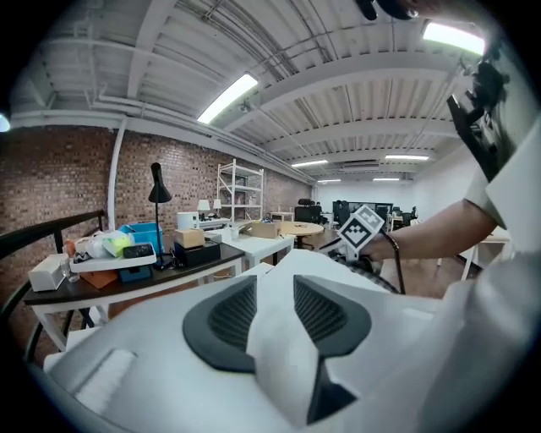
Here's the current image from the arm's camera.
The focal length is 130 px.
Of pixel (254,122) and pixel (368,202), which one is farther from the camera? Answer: pixel (368,202)
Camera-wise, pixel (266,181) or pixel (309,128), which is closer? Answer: pixel (309,128)
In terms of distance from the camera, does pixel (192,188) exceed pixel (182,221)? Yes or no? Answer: Yes.
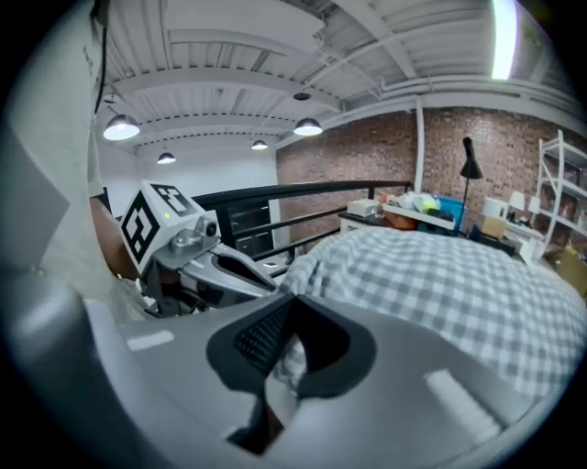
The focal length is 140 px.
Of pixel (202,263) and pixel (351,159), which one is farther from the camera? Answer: pixel (351,159)
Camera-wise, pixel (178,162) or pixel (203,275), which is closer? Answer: pixel (203,275)
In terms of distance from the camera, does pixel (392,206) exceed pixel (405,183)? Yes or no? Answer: No.
